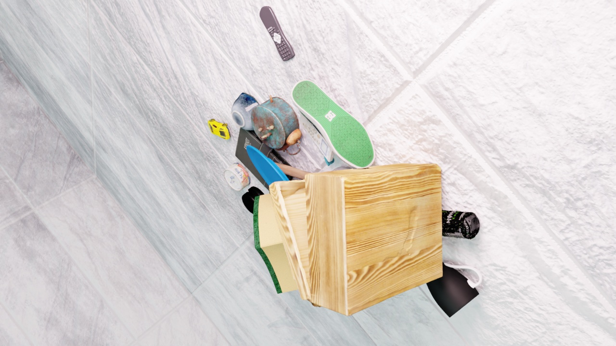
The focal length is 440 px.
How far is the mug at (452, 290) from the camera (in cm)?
96.1
